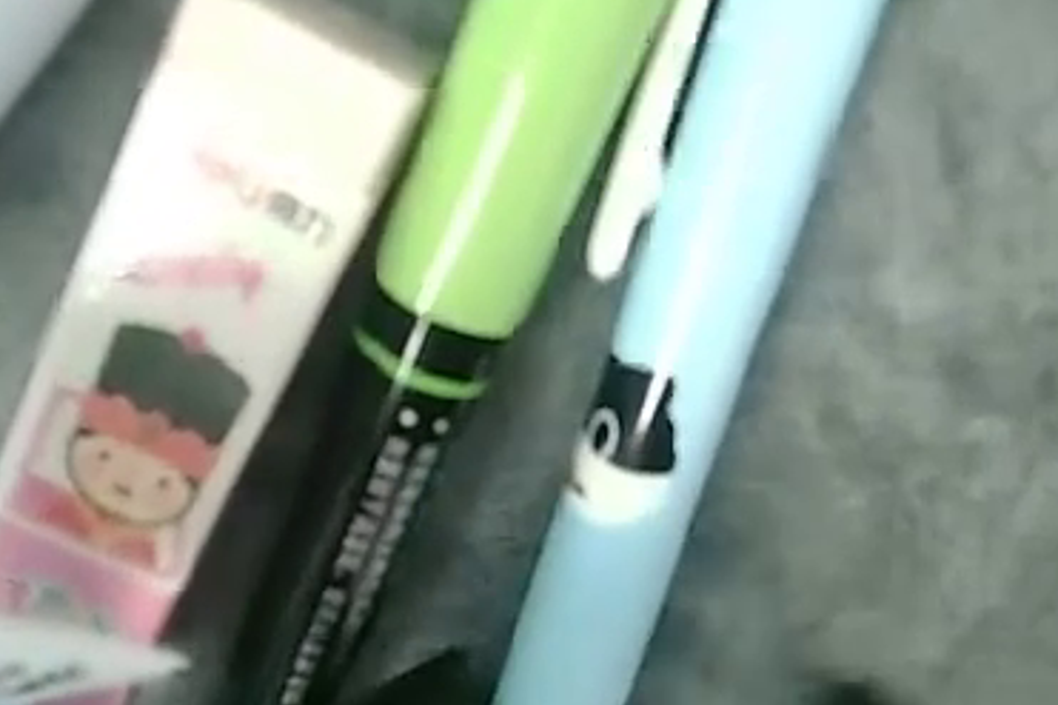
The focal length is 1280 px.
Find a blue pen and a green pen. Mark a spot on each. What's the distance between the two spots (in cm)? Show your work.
Blue pen: at (702, 329), depth ~ 9.7 cm
Green pen: at (534, 72), depth ~ 8.6 cm
Gap across the image ~ 2.0 cm
Depth gap = 9.7 - 8.6 = 1.1 cm
Total distance = sqrt(gap across the image**2 + depth gap**2) = sqrt(2.0**2 + 1.1**2) = 2.3 cm
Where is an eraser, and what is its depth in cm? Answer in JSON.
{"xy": [175, 361], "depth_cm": 8.9}
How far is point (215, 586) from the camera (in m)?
0.11
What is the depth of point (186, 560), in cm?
9.6
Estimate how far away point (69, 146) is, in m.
0.10
